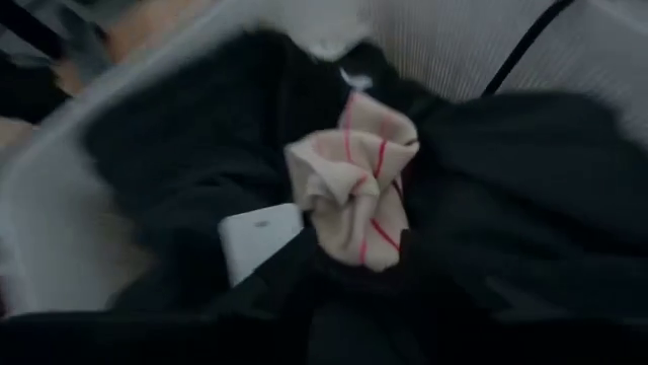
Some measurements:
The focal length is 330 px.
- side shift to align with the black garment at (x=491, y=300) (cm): right 2.0
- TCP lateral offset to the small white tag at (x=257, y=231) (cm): left 3.7
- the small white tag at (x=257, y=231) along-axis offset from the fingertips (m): 0.019
